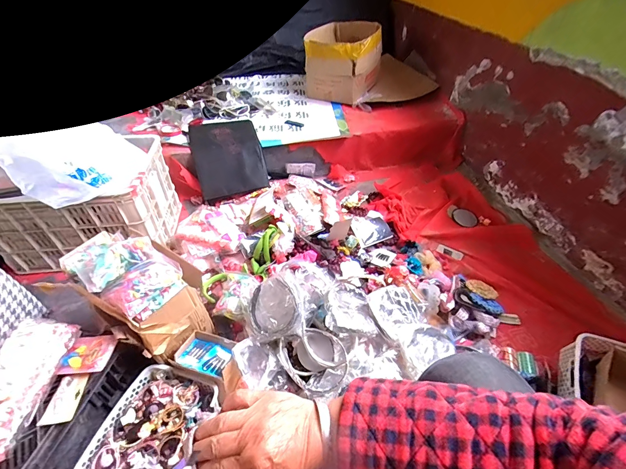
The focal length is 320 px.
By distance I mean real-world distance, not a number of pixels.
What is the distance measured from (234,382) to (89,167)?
0.696 meters

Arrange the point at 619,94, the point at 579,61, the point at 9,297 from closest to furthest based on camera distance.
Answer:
the point at 9,297 < the point at 619,94 < the point at 579,61

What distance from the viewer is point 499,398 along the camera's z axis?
28.9 cm

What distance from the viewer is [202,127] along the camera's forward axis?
1.355 meters

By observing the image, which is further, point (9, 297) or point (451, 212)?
point (451, 212)

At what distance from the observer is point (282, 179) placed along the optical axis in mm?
1421

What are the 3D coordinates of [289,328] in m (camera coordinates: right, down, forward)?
(-0.057, 0.230, 0.779)

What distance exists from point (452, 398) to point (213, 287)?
84.0cm

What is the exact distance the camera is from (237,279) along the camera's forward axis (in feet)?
3.039

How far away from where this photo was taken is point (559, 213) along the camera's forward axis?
111.4 centimetres

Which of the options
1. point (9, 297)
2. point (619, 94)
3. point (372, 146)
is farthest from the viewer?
point (372, 146)

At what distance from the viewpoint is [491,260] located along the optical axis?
110.1 cm

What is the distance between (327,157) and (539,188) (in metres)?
0.849

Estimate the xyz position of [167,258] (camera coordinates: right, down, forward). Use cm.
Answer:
(-34.1, 5.6, 74.7)

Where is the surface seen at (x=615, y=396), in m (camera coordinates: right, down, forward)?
(0.661, 0.354, 0.697)

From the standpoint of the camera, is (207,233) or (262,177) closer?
(207,233)

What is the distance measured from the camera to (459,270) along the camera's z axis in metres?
1.086

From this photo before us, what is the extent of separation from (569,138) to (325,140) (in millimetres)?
875

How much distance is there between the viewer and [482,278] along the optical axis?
105.4 centimetres

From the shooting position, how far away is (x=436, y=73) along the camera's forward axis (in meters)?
1.791

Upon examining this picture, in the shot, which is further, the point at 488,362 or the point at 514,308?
the point at 514,308

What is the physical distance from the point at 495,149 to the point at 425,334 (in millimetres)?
1035

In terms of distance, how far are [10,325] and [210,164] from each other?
2.655 feet
